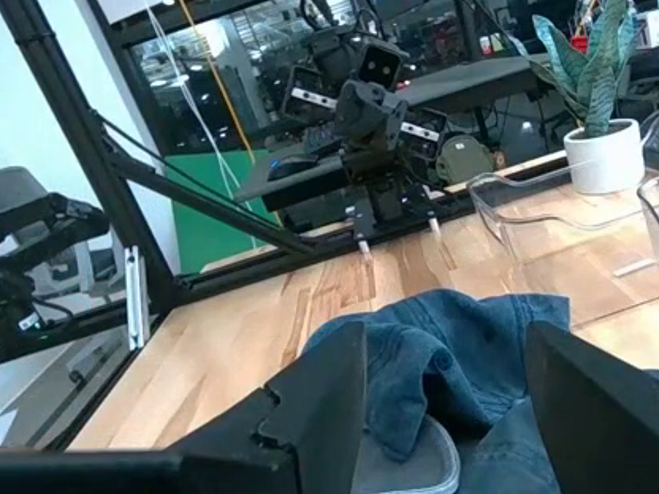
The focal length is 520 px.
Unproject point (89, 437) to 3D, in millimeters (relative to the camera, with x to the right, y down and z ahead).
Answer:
(-228, 184, 529)

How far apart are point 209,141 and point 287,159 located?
2.386 m

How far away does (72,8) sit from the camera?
10.306 ft

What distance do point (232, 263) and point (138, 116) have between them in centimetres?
283.3

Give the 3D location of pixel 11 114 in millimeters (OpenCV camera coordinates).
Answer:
(-1596, -673, 2874)

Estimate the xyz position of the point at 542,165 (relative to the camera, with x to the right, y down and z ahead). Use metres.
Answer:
(0.346, -0.133, 0.796)

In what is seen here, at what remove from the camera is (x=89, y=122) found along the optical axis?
721 mm

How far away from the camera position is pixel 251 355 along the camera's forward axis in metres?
0.569

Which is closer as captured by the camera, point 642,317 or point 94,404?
point 642,317

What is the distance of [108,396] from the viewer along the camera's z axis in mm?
604

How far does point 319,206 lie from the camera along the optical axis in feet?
3.922

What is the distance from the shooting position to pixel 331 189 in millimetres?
1188

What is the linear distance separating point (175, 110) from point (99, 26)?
59.6 centimetres

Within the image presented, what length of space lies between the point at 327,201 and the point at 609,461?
113.6cm

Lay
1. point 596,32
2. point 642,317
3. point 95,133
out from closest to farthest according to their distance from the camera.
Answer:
1. point 642,317
2. point 596,32
3. point 95,133

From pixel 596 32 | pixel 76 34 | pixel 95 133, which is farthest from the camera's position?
pixel 76 34

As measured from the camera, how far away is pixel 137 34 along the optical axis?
129.21 inches

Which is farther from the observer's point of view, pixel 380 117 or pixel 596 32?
pixel 596 32

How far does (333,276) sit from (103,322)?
38.9cm

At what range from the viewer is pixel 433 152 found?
1.980 ft

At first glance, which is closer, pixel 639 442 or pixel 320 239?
pixel 639 442

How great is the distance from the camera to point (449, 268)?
0.594 m

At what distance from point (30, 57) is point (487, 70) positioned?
37.21 inches
